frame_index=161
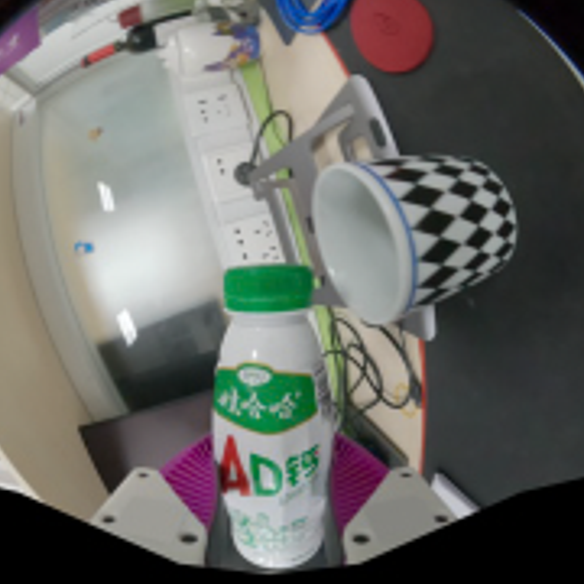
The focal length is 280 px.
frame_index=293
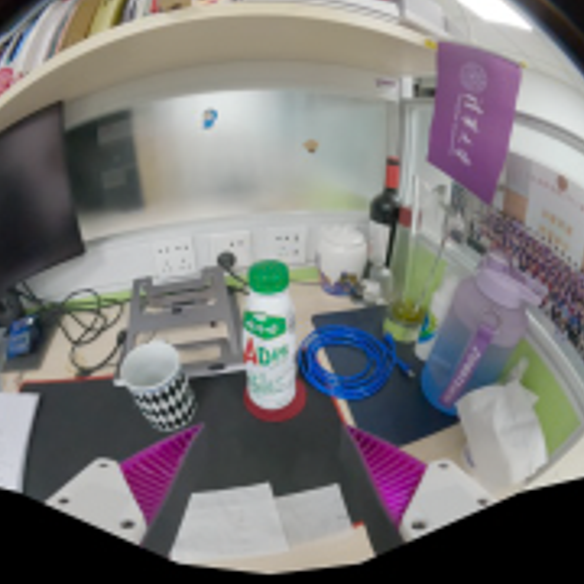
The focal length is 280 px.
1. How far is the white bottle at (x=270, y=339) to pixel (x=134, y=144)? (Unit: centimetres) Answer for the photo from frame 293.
44.9
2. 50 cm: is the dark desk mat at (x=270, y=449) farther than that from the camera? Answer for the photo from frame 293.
no
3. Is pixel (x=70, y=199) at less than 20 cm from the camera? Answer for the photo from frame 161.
no
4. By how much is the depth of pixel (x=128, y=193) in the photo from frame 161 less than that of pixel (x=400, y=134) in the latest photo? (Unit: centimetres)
11.8
